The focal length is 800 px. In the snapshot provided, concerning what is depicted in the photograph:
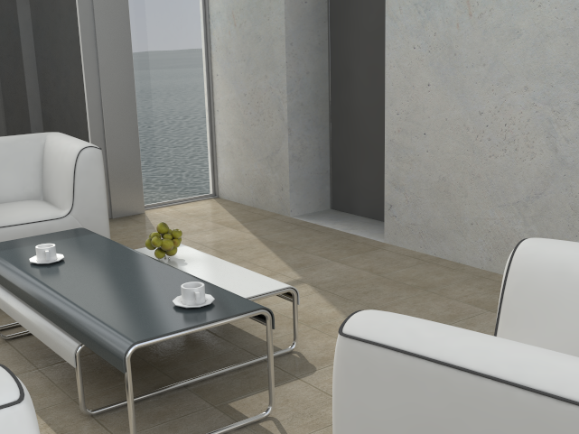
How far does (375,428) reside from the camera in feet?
4.85

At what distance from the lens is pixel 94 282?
2.79 m

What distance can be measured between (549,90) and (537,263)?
1.93 m

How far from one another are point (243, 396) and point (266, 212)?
2855 millimetres

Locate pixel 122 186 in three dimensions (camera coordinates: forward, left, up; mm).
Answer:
(5486, 1150, 211)

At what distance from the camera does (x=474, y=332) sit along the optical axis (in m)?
1.41

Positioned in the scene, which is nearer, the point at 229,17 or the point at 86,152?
the point at 86,152

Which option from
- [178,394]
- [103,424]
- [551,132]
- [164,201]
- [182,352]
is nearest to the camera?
[103,424]

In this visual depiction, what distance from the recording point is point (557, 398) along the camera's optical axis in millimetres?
1212

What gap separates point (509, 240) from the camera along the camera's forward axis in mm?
3960

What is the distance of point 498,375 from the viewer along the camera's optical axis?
4.22 ft

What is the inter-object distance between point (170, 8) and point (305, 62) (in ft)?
3.62

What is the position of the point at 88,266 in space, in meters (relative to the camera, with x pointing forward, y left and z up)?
(2.99, 0.76, -0.19)

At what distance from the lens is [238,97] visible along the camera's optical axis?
18.5 feet

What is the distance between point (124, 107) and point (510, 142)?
2.68 m

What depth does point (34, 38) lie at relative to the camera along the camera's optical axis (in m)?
4.99

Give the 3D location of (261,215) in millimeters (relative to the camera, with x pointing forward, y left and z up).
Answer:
(5462, 192, 11)

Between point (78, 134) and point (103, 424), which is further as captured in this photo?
point (78, 134)

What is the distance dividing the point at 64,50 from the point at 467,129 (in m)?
2.63

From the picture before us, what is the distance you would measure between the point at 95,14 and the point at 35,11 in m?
0.38

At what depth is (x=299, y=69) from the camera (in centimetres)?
523

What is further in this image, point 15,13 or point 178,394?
point 15,13

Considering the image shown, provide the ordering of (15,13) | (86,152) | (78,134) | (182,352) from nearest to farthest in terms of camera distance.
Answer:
1. (182,352)
2. (86,152)
3. (15,13)
4. (78,134)
